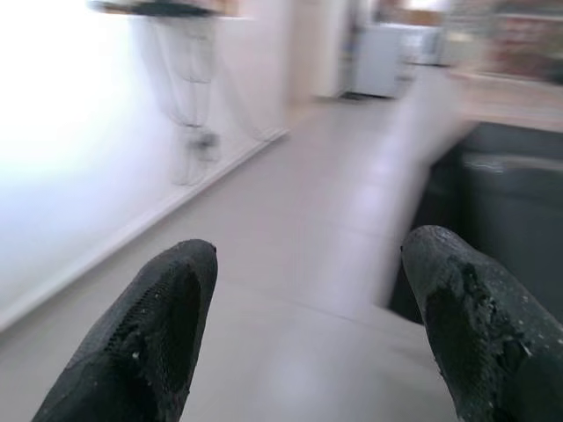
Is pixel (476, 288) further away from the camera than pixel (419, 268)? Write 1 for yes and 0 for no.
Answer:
0
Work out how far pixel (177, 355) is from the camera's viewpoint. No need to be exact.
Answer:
I'd estimate 7 cm.
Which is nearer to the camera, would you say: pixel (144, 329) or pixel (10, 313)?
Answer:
Pretty sure it's pixel (144, 329).
